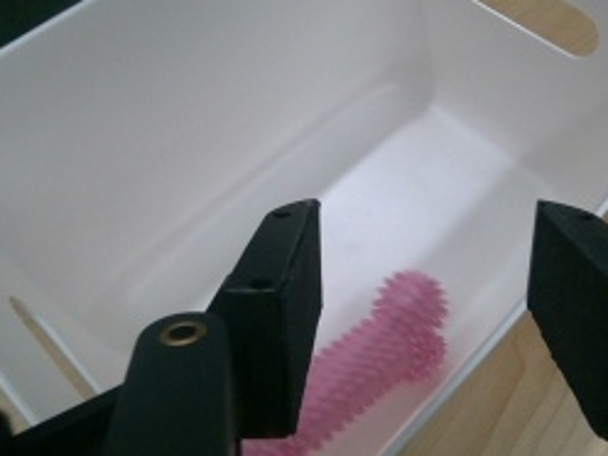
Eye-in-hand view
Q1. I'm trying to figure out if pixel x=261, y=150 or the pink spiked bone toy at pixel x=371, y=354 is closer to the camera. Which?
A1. From the camera's viewpoint, the closer of pixel x=261, y=150 and the pink spiked bone toy at pixel x=371, y=354 is the pink spiked bone toy at pixel x=371, y=354.

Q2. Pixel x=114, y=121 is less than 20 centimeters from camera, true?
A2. No

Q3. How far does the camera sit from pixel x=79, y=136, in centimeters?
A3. In camera coordinates, pixel x=79, y=136 has a depth of 22.8 centimeters.

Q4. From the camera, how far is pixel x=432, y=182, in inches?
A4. The depth of pixel x=432, y=182 is 12.5 inches.

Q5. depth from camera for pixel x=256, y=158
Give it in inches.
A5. Pixel x=256, y=158 has a depth from the camera of 12.5 inches.

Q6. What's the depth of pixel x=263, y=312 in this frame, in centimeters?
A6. Pixel x=263, y=312 is at a depth of 7.3 centimeters.

